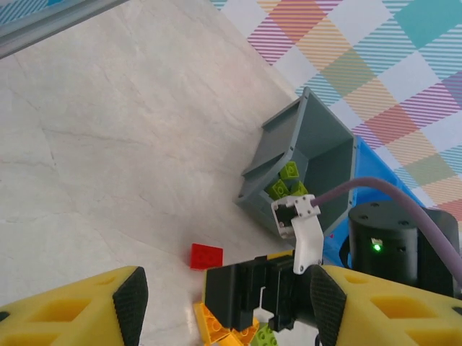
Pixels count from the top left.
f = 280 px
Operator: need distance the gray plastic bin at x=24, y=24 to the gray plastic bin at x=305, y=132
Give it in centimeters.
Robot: around 50.0 cm
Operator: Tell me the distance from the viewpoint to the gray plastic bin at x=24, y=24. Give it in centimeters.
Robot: around 39.1 cm
